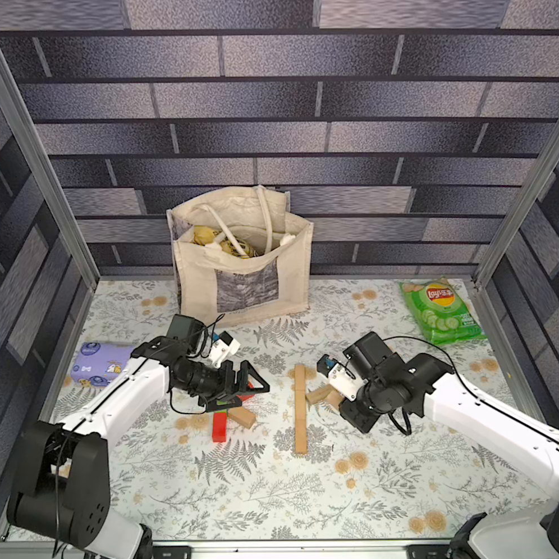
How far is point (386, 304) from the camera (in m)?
1.169
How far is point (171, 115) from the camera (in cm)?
90.4
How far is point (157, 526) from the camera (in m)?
0.807
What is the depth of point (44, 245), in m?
1.015
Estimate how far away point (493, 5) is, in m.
0.754
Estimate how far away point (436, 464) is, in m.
0.879
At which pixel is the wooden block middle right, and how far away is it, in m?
(301, 426), 0.932 m
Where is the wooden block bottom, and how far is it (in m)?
(299, 404), 0.969 m
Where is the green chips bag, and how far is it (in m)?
(437, 308), 1.078 m
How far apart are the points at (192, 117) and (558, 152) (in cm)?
84.0
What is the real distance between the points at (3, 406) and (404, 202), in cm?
106.9
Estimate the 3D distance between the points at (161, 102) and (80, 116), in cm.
18.6
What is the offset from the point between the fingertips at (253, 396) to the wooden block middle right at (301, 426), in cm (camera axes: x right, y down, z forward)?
10.6, 8.9, 10.2
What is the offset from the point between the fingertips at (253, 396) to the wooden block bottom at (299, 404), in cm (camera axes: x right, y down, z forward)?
10.5, 4.8, 13.9
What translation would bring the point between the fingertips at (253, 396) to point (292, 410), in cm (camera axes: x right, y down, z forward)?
8.7, 5.9, 13.0
